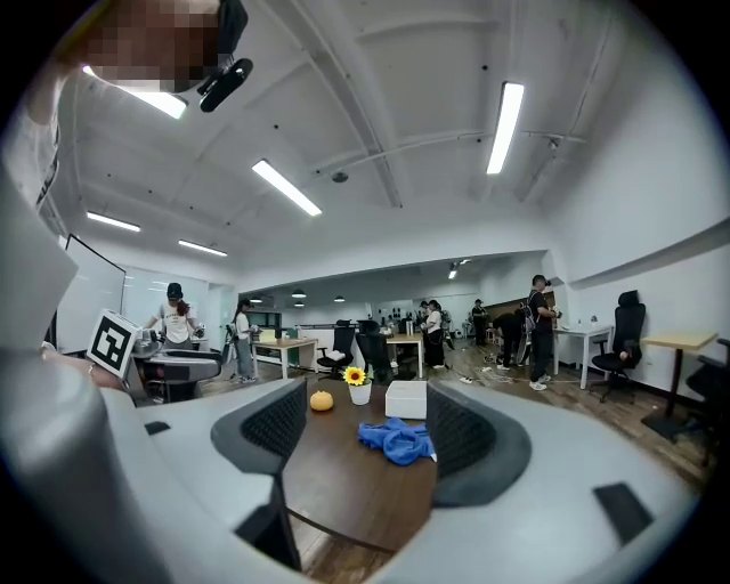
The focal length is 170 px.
If I'm looking through this camera, how far away is the spot at pixel (359, 185)? Tell me briefly.
=> Roughly 2.77 m.
Find the distance between the spot at pixel (372, 142) and the spot at pixel (359, 185). Answer in a sentence.
=> The distance is about 0.97 m.
Please report the distance between the lens and the spot at pixel (322, 177). Tell me briefly.
=> 1.92 m or so.
depth of the spot at pixel (339, 441)
Tell me briefly.
=> Maybe 0.44 m.
Tell me the distance from the viewpoint to the spot at pixel (403, 347). Tell me briefly.
=> About 4.05 m.
